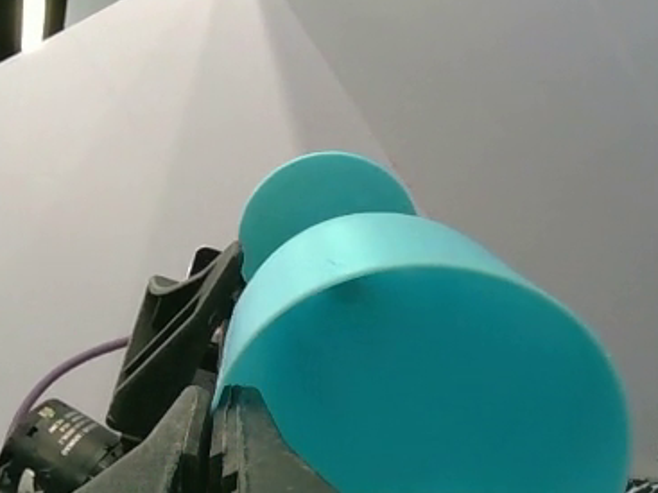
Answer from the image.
In this photo, of the spot at column 427, row 492 and the spot at column 94, row 463, the more distant one is the spot at column 94, row 463.
From the lens, the spot at column 4, row 167 is about 835 mm away.
The camera is separated from the spot at column 294, row 223 by 283 mm.
